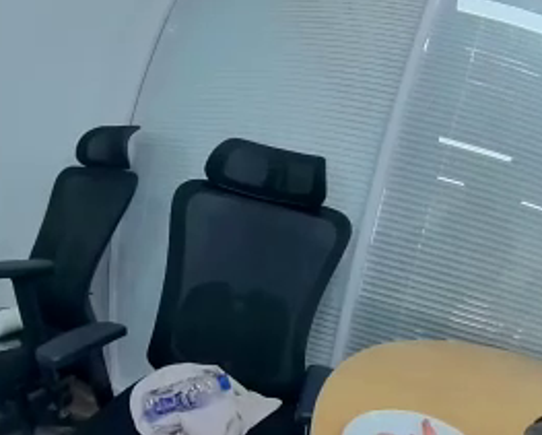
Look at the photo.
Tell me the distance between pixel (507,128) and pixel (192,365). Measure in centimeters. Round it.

The distance is about 110 cm.

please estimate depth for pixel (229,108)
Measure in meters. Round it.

About 1.14 m from the camera.

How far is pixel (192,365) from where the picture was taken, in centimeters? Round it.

Its depth is about 81 cm.

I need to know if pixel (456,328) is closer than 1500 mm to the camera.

Yep

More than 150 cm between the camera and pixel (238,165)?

Nope

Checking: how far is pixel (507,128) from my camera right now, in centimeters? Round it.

Somewhere near 74 cm.

